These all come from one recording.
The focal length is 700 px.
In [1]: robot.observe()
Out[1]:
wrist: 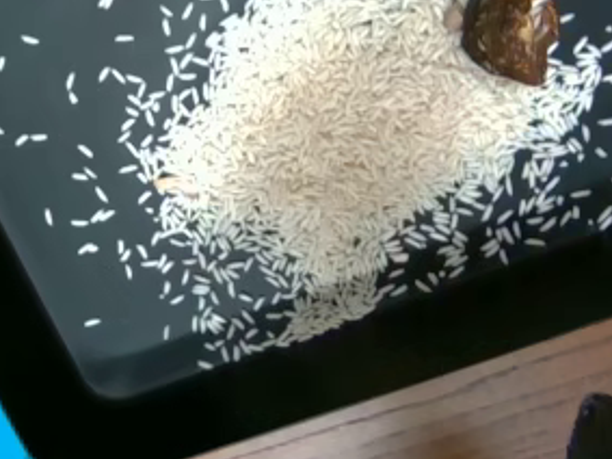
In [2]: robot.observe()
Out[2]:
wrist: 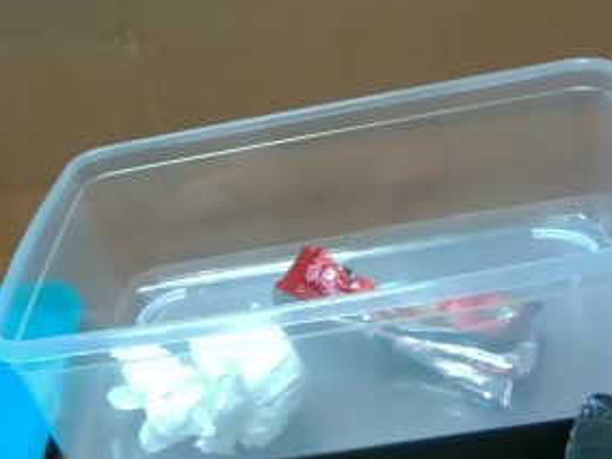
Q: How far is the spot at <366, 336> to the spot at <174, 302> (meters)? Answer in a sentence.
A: I get 0.197 meters.
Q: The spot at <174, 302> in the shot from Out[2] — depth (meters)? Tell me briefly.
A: Close to 0.431 meters.
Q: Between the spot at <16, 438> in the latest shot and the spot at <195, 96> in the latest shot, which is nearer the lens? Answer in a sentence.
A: I'd say the spot at <16, 438> in the latest shot.
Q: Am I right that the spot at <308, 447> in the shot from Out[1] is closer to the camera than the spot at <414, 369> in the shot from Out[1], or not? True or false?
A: False.
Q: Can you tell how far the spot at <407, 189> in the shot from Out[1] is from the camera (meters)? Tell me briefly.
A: 0.257 meters.
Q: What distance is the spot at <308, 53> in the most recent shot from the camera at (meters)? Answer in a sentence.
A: I'd estimate 0.583 meters.
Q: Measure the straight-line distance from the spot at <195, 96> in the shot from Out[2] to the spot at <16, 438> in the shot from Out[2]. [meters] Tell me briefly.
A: Looks like 0.336 meters.
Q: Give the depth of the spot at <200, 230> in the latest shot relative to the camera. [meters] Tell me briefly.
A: About 0.436 meters from the camera.
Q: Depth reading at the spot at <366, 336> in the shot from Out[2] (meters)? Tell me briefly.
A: Around 0.262 meters.
